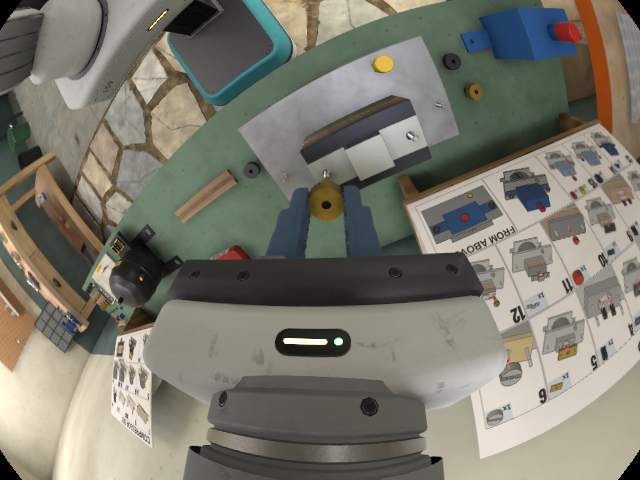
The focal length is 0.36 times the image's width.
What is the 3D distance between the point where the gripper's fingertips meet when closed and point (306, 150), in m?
0.056

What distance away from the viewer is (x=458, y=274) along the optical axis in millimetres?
67

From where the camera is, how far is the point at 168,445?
0.983ft

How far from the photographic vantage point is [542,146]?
7.92 inches

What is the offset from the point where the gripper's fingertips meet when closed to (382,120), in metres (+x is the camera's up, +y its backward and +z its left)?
(0.068, -0.005, -0.046)

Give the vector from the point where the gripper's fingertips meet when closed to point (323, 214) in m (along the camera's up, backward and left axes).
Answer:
(-0.011, 0.003, 0.002)

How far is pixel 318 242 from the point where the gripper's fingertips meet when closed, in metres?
0.297

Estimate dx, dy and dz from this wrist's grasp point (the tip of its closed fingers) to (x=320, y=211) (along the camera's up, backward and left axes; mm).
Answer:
(-10, 4, 4)

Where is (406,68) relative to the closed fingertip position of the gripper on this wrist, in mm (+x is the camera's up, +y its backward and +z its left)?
(148, -19, -85)

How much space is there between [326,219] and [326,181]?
0.087 ft

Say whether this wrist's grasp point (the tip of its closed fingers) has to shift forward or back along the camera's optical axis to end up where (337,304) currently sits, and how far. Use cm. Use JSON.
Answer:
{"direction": "back", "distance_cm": 9.6}

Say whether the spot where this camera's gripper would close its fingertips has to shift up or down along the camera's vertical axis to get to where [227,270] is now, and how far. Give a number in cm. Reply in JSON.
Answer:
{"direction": "down", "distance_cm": 4.0}

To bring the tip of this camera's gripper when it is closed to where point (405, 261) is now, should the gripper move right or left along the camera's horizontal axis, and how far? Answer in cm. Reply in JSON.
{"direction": "right", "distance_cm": 2.4}

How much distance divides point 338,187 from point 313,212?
2.4 cm

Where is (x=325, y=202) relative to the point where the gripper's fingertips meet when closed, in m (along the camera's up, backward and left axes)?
(-0.002, -0.002, 0.001)

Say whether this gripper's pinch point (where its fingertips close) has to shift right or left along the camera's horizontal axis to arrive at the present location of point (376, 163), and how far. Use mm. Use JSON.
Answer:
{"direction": "right", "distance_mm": 41}

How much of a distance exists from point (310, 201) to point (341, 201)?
0.021 metres

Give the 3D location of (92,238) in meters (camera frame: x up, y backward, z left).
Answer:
(0.014, -1.368, 2.067)

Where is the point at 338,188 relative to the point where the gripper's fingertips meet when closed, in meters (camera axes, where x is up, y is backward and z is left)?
(0.006, 0.008, -0.008)

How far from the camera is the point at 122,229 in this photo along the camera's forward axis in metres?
0.459
